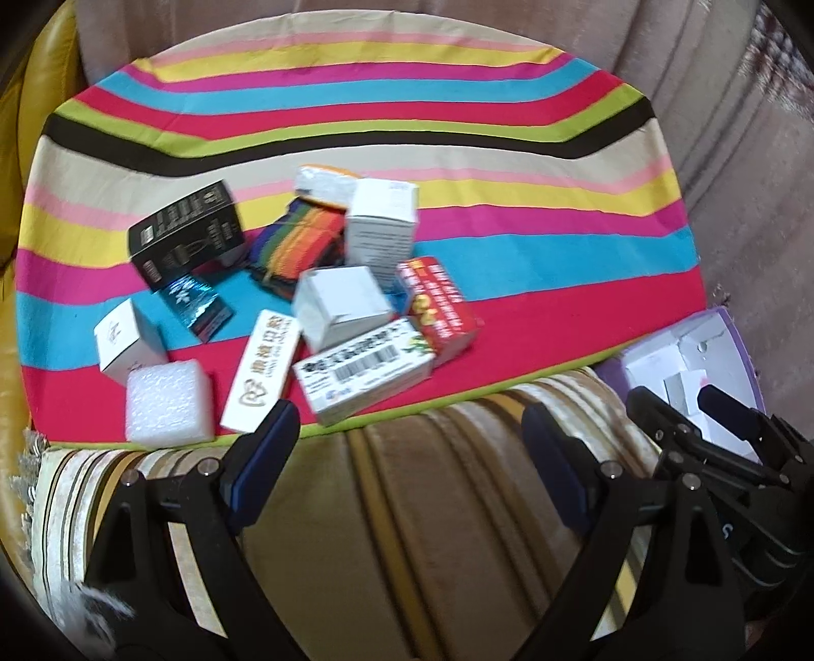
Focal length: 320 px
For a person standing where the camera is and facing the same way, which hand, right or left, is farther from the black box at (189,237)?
Right.
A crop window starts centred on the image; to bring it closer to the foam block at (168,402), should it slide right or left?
Left.
